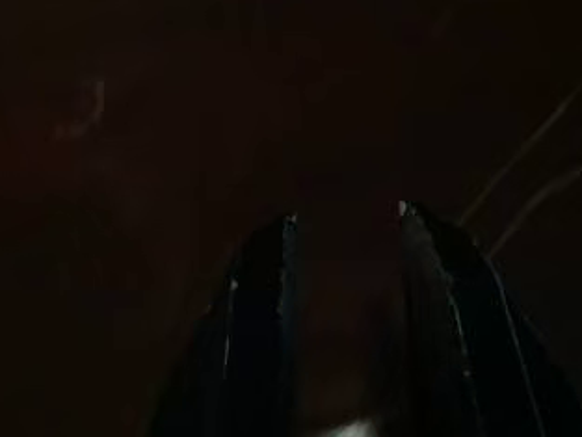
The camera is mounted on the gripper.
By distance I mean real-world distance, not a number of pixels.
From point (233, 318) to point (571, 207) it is 8.6 cm.
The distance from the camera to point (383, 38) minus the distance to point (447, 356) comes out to 8.6 cm.
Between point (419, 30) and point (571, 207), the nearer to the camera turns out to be point (571, 207).
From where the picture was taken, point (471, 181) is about 15.0 cm away.
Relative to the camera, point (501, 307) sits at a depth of 8.3 cm.
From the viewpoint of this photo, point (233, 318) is 8.5 cm away.
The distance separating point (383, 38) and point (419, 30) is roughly 0.8 cm.
